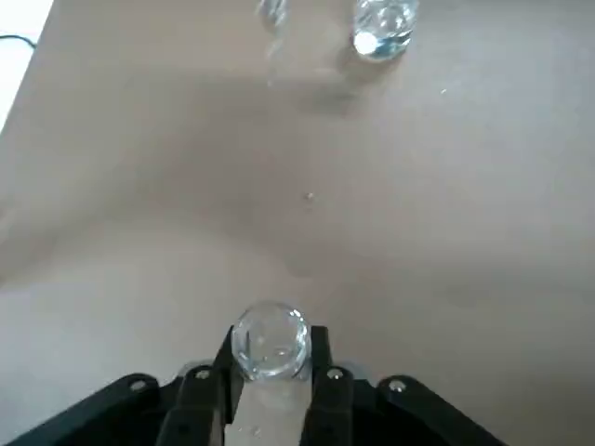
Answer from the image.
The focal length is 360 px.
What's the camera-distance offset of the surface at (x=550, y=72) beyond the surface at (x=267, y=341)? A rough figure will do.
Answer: 8 in
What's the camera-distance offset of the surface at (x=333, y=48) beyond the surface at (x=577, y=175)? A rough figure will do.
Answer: 2 in
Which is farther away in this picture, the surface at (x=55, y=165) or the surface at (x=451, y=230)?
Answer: The surface at (x=55, y=165)
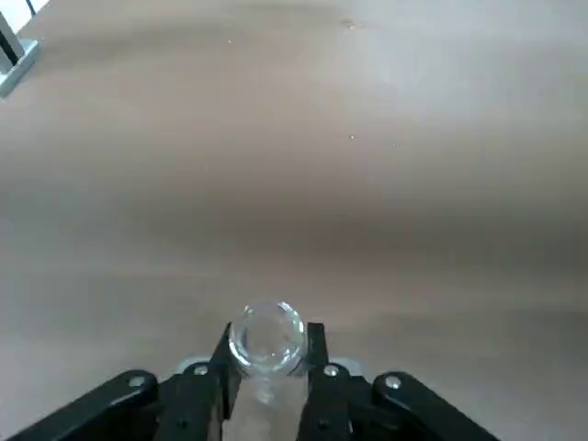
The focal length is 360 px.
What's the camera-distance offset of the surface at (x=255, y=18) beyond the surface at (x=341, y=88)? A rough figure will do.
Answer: 3 in
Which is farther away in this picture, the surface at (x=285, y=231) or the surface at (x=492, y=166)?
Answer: The surface at (x=492, y=166)
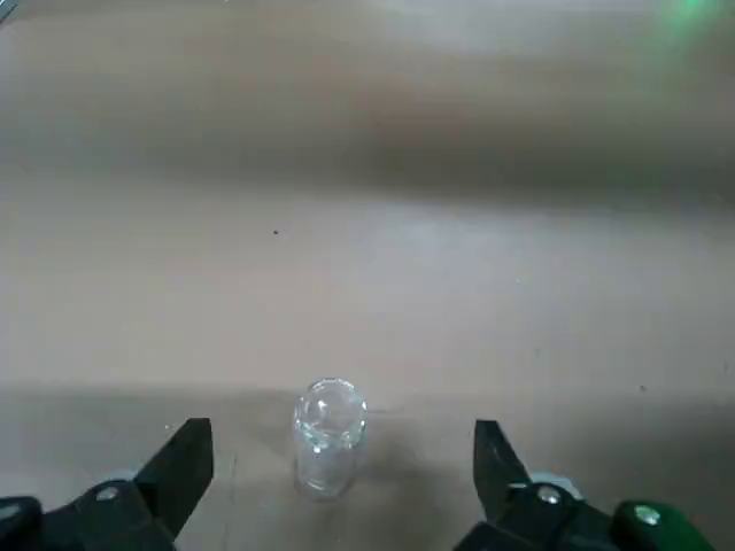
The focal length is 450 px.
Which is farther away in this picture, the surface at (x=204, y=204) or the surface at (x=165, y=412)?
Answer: The surface at (x=204, y=204)
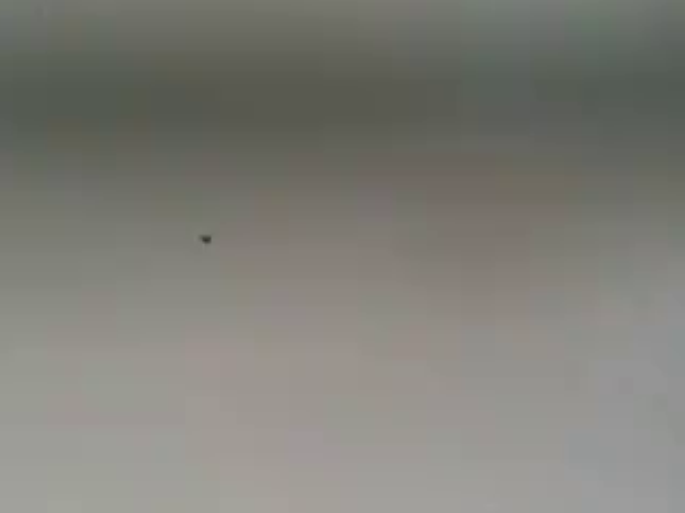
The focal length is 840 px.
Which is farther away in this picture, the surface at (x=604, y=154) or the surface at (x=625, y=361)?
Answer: The surface at (x=604, y=154)
